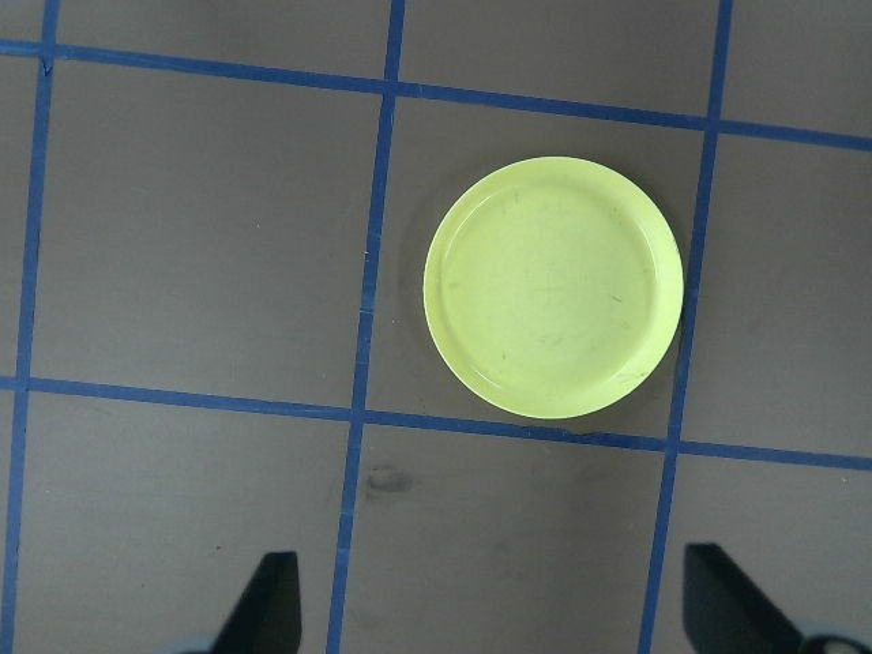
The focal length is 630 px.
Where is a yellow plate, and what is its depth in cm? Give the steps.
Location: (552, 288)
Edge pixels: (553, 157), (553, 418)
Apparent size = 418 − 157 = 261 px
Real size ≈ 18.6 cm
Depth = focal length × real size / apparent size = 630 × 18.6 / 261 = 44.9 cm
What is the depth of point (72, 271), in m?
0.45
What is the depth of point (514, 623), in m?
0.48
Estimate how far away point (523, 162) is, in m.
0.44
